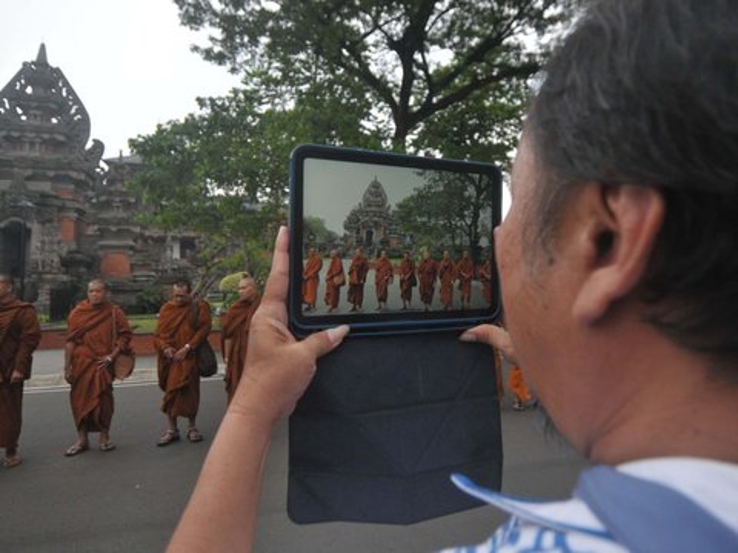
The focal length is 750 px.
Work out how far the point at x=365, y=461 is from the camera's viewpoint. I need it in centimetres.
It's 86.5 cm away.

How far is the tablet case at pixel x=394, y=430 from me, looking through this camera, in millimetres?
871 mm, roughly.

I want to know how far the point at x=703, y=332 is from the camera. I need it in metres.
About 0.551 m.

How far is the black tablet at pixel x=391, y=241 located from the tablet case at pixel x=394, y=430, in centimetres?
~23.1 cm

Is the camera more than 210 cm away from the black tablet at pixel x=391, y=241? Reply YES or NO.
NO

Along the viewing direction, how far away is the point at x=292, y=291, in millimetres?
The point at x=292, y=291 sits about 855 mm away.

